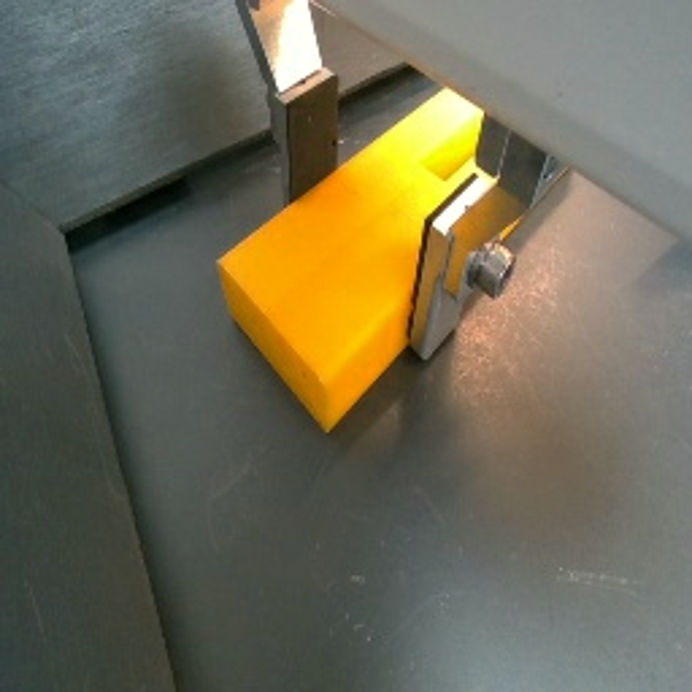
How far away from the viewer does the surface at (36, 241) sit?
14.7 cm.
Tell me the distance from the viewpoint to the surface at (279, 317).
11.9 cm.
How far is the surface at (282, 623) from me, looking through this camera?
10.0 cm.
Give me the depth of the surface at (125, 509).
10.6 cm.
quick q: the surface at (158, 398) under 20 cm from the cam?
Yes.
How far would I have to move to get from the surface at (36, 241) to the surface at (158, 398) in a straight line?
6.5 cm.
